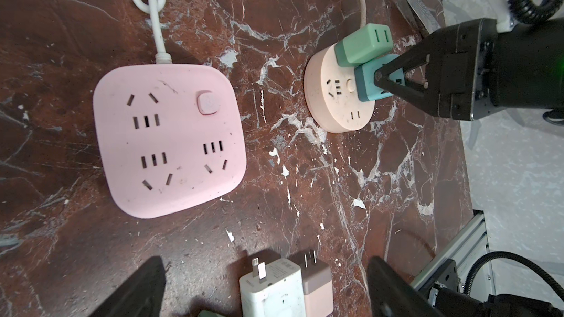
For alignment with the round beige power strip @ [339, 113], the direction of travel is right.
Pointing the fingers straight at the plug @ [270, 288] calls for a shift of 4 millimetres to the right and 107 millimetres down.
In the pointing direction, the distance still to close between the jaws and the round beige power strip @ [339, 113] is 187 millimetres.
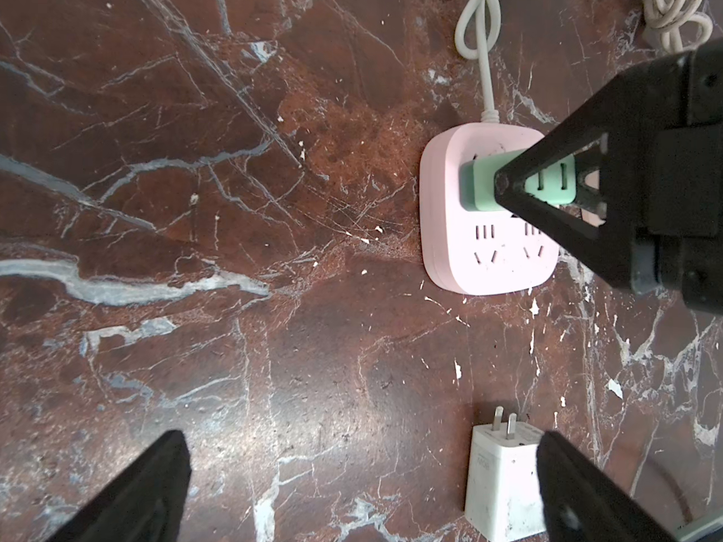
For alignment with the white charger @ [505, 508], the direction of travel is right.
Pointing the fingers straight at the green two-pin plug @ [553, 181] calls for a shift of 96 millimetres to the right and 27 millimetres up.
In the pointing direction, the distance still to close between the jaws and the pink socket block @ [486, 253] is 137 millimetres.
